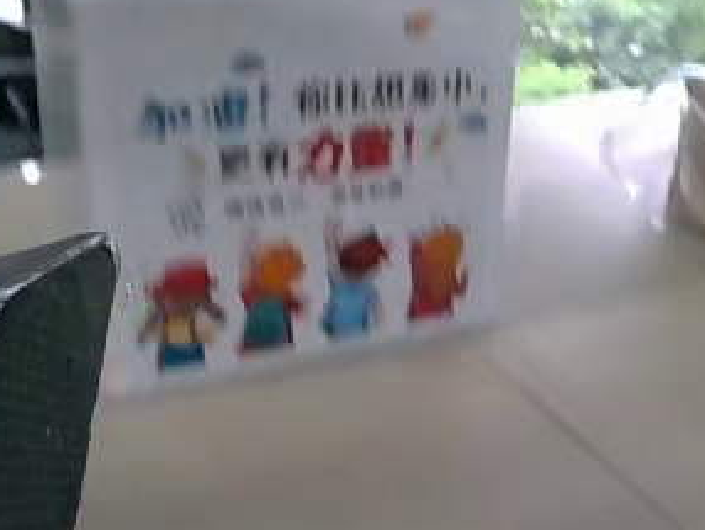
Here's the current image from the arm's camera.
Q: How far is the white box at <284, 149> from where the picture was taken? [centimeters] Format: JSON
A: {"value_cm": 32.2}
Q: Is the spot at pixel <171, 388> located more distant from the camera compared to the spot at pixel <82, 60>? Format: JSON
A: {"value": true}
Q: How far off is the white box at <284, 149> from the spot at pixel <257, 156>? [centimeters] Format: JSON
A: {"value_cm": 0.9}
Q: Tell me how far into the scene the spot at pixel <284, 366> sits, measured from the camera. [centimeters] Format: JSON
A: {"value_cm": 36.7}
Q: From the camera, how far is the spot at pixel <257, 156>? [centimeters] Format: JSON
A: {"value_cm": 32.0}
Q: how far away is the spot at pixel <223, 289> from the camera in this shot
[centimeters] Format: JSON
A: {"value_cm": 33.9}
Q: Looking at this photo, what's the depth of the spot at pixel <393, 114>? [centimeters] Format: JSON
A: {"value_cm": 33.2}
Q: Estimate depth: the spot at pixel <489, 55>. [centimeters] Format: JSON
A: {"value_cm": 33.5}
